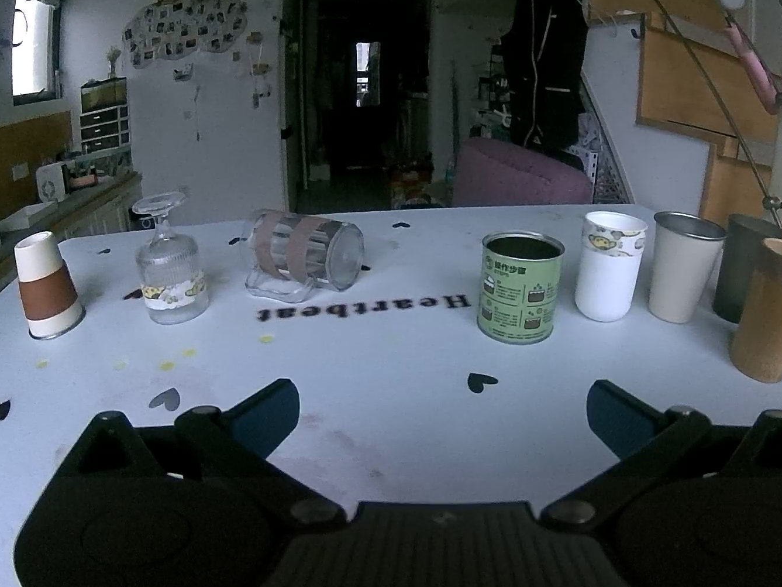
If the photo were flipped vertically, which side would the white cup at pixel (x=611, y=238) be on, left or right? right
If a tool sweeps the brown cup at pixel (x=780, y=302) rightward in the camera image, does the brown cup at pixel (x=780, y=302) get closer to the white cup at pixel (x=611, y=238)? no
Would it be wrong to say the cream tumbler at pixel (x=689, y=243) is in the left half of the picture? yes
